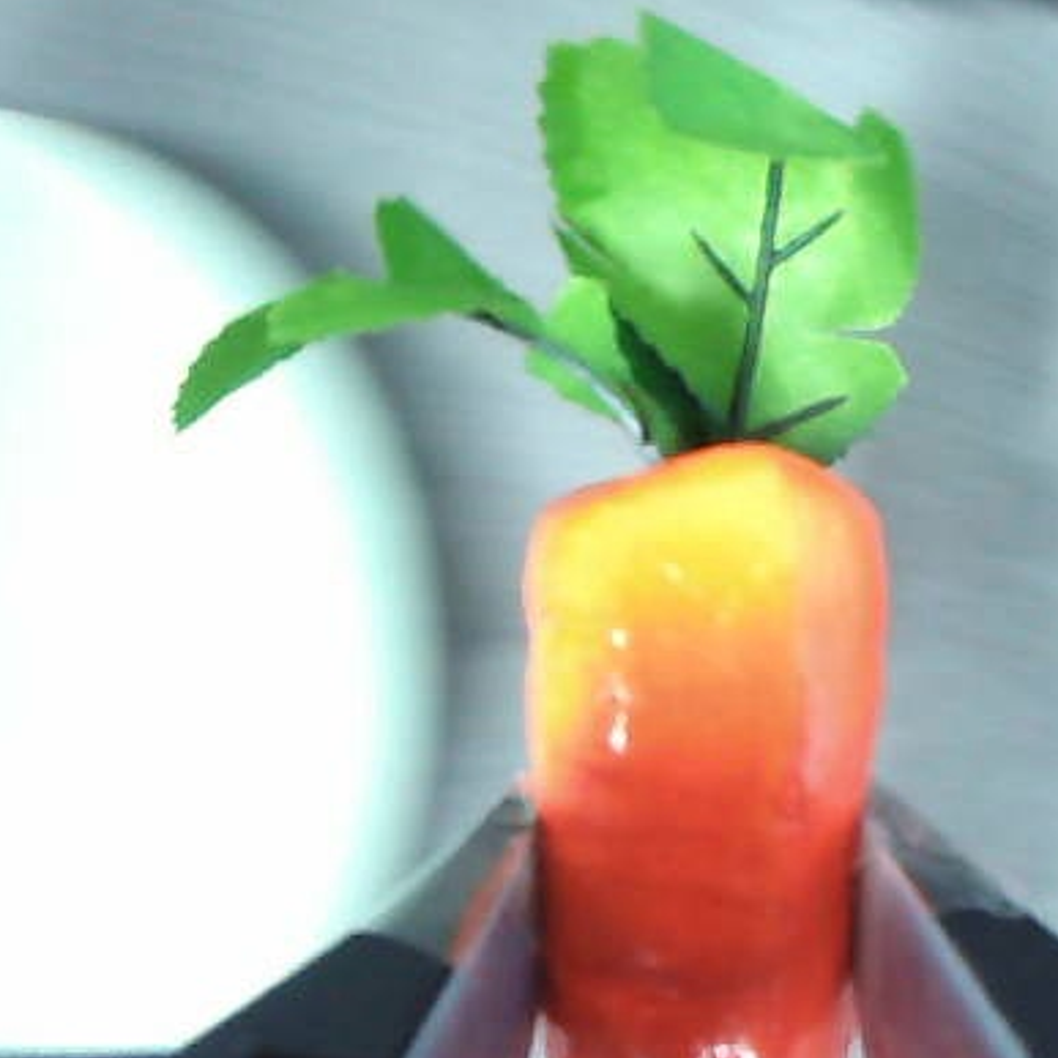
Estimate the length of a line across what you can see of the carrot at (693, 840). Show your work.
True span ≈ 2.9 cm
Edges: (540, 843), (857, 838)
Apparent span = √((857 − 540)² + (843 − 838)²) = 317 px
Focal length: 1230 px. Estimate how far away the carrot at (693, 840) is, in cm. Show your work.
Depth = focal length × true span ÷ apparent span = 1230 × 2.9 ÷ 317 = 11.3 cm
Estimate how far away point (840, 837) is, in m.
0.111
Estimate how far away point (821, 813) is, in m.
0.109
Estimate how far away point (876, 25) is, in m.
0.203
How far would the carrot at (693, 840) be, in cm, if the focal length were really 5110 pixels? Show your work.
Depth = focal length × true span ÷ apparent span = 5110 × 2.9 ÷ 317 = 46.7 cm
